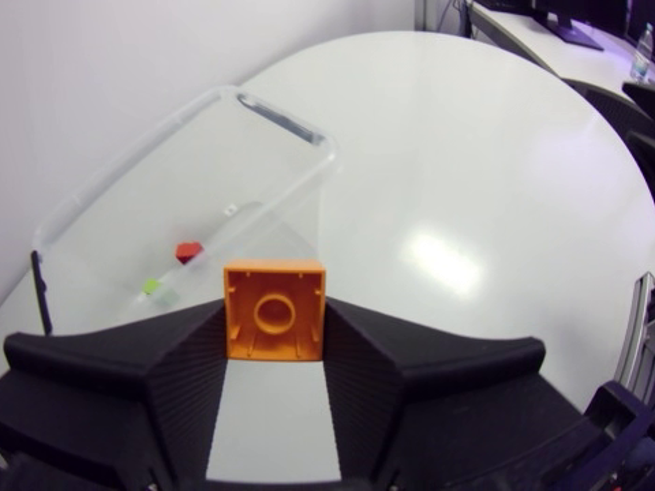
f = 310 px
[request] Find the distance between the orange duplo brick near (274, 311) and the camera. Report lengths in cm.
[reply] The orange duplo brick near (274, 311) has a depth from the camera of 10.2 centimeters.
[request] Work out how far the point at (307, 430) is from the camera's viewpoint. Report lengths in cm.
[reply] Measured from the camera, the point at (307, 430) is 28.2 centimeters away.
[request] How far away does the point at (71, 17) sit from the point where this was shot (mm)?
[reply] Relative to the camera, the point at (71, 17) sits at a depth of 248 millimeters.
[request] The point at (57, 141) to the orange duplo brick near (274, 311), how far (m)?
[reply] Straight-line distance, the point at (57, 141) to the orange duplo brick near (274, 311): 0.542 meters.
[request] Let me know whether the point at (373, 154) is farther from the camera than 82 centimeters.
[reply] no
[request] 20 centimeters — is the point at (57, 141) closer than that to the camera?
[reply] no
